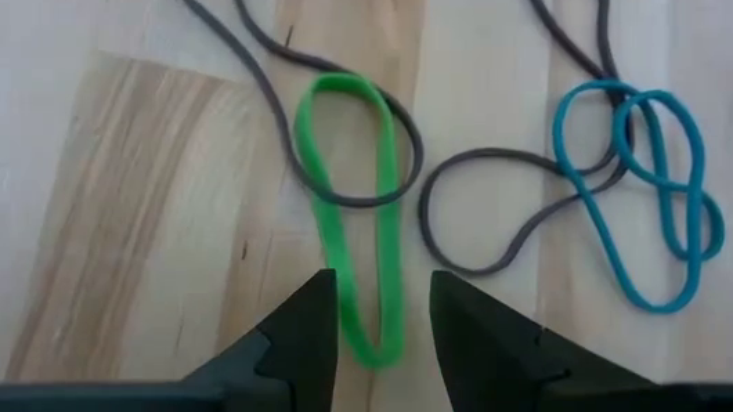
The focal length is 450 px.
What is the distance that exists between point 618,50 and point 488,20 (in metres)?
0.048

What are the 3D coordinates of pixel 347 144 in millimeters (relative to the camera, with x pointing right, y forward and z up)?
(-5, 123, 17)

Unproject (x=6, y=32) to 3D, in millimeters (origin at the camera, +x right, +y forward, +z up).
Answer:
(-87, 104, 42)

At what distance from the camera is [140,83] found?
0.111 m

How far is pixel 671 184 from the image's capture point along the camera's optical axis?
14.6cm

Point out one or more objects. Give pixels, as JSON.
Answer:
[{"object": "green band", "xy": [356, 221]}]

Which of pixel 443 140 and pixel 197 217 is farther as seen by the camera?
pixel 443 140

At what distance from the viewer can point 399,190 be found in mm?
123

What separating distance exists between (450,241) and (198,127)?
0.243 ft

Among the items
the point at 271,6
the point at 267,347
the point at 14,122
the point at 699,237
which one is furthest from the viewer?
the point at 699,237

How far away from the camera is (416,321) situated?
120mm

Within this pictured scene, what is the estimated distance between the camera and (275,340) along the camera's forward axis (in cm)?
6.9

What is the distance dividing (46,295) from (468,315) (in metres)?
0.093

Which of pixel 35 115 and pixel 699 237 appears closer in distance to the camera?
pixel 35 115

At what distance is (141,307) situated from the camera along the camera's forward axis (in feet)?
0.337

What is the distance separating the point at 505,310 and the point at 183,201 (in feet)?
0.257

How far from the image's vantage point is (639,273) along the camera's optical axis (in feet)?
0.465

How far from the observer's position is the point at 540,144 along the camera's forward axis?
0.140 m
